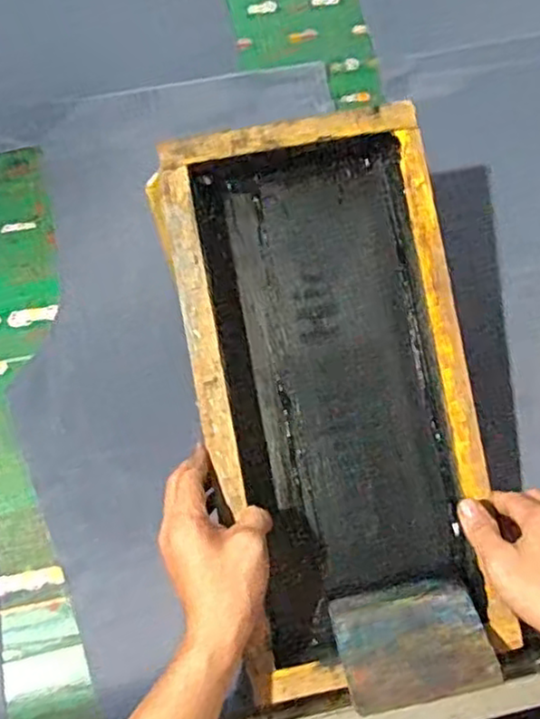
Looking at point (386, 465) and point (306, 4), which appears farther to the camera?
point (306, 4)

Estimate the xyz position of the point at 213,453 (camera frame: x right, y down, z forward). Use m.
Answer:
(-0.043, 0.073, 0.537)

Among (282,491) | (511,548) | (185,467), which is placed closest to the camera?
(511,548)

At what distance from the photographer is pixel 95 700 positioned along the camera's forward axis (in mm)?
573

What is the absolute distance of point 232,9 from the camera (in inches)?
34.24

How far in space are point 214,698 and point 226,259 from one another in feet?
1.129

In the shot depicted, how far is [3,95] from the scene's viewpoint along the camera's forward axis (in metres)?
0.853

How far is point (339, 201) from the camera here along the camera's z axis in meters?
0.612

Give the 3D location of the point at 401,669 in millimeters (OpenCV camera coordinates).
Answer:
(94, 222, 475)

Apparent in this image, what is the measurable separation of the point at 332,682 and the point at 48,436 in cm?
33.3

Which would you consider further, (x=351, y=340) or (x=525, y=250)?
(x=525, y=250)

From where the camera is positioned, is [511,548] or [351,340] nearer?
[511,548]

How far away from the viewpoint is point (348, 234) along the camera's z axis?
0.609m

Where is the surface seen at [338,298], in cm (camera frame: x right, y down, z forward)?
(6.0, -5.2, 60.0)

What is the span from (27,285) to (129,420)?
179mm

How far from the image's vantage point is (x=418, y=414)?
1.899ft

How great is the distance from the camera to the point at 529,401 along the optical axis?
0.654 m

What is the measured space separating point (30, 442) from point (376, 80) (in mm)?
555

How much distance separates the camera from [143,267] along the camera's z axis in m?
0.725

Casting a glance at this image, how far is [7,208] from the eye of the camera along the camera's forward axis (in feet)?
2.470

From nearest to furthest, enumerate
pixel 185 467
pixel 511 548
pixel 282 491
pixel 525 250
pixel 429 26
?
pixel 511 548 < pixel 185 467 < pixel 282 491 < pixel 525 250 < pixel 429 26

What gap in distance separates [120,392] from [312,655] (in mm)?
304

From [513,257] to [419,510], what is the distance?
12.35 inches
